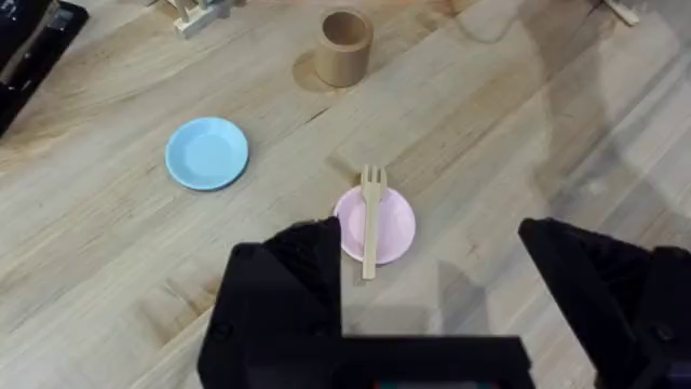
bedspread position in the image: not in frame
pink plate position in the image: <391, 226>
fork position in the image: <370, 220>
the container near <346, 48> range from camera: 39 cm
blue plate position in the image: <207, 153>
